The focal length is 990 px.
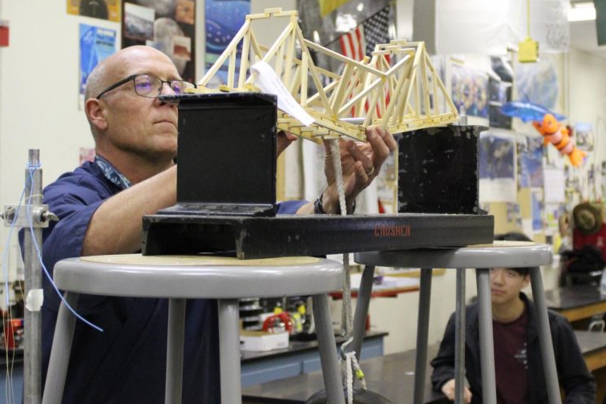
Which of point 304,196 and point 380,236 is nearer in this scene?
point 380,236

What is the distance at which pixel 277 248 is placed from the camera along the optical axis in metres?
1.27

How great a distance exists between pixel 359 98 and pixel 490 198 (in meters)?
7.99

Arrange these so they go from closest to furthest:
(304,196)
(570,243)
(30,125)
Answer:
(30,125) → (304,196) → (570,243)

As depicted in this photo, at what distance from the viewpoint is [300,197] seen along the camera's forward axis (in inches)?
275

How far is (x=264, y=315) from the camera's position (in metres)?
5.36

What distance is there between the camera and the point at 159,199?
1.43m

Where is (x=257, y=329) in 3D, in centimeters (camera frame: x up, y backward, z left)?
(-67, -525, 24)

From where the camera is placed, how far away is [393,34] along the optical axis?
7837 mm

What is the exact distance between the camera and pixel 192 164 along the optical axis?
1309 mm

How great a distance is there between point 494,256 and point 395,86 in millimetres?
326

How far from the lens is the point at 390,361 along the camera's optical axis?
15.6ft

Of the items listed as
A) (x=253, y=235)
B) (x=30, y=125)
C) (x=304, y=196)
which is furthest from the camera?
(x=304, y=196)

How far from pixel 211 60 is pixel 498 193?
4.09 m

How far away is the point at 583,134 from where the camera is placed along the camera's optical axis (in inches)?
470

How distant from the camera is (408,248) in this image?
1.58 metres

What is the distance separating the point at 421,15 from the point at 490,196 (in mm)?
3064

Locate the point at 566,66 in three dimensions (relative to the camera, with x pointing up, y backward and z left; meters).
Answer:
(1.59, -11.49, -3.09)

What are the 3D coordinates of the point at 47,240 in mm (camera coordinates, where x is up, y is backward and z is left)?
(-60, -1558, 395)

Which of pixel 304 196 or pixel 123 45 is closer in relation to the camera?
pixel 123 45

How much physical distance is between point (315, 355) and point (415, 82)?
3.80 metres

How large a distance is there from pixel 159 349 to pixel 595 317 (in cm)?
720

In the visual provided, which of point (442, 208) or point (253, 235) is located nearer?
point (253, 235)
